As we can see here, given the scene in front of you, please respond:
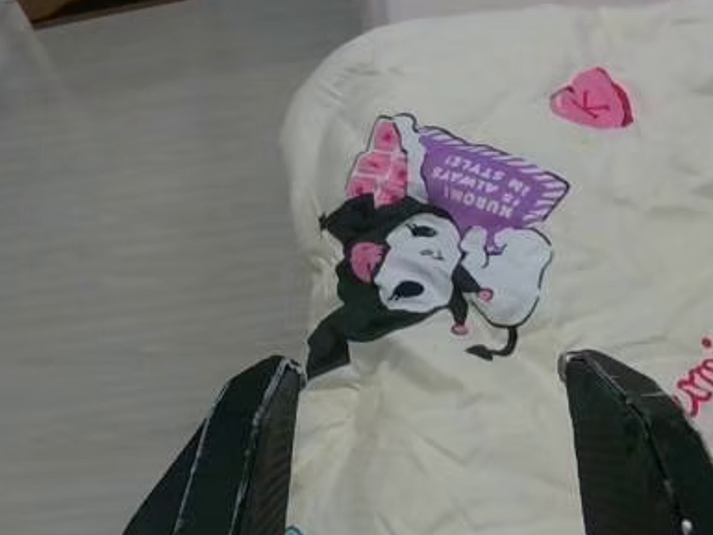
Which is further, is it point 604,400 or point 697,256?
point 697,256

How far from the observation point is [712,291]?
19.73 inches

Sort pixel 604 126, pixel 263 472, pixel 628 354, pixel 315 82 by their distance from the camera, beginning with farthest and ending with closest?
pixel 315 82, pixel 604 126, pixel 628 354, pixel 263 472

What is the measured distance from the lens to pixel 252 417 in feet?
0.287

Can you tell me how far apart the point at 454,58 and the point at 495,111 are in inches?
3.13

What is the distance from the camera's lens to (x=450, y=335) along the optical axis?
1.680 ft

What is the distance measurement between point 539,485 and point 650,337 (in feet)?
0.422

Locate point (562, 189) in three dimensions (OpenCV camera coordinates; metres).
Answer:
(0.155, -0.057, 0.566)

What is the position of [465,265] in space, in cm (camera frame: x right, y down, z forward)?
(7.9, 0.0, 54.4)

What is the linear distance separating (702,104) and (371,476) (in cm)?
39.8

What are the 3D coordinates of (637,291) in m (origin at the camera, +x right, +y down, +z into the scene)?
(0.192, 0.017, 0.508)

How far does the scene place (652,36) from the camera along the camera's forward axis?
652 mm

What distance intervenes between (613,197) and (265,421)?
0.516 meters

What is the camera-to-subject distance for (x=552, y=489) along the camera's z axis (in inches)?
16.96

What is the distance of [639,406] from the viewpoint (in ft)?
0.286

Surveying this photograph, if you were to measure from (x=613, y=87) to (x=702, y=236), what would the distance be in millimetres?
161

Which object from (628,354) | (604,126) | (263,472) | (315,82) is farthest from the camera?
(315,82)

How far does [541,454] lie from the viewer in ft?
1.460

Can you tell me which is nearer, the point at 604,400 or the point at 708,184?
the point at 604,400

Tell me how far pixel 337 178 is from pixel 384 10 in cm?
27.5

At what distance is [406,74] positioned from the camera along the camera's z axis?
0.674 meters

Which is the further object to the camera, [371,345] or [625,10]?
[625,10]

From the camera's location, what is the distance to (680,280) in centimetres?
51.0
